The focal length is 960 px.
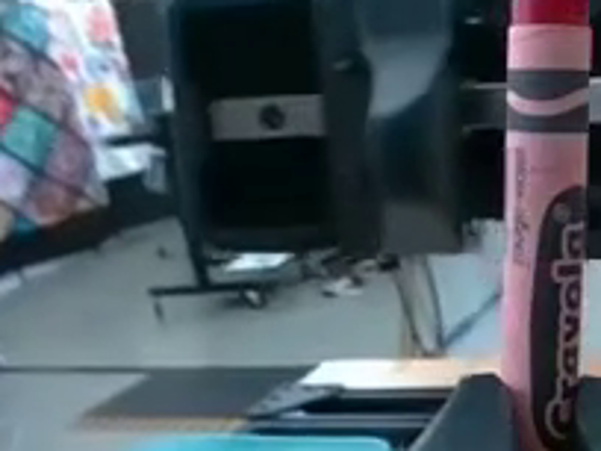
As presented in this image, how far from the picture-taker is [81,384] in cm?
394.0

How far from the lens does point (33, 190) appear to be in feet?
19.065

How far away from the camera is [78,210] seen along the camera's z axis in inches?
233.87

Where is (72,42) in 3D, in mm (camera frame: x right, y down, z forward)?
(-1274, -1044, 5789)

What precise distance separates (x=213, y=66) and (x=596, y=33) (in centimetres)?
8.5

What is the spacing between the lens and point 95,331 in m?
4.568

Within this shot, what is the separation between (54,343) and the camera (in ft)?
14.915

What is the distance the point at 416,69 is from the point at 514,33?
0.079 metres

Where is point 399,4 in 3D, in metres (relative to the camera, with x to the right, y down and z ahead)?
(0.020, -0.044, 0.189)

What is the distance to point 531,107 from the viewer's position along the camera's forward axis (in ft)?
0.309

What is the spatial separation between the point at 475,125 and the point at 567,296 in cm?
10.8

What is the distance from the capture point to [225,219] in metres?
0.228

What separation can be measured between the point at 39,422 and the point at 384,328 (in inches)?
51.23

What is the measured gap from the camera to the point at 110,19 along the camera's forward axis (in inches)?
227.51

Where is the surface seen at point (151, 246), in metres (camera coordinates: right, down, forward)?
(-0.867, 0.129, 5.995)

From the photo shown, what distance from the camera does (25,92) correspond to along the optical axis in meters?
5.756

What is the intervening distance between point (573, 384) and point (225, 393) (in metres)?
3.424
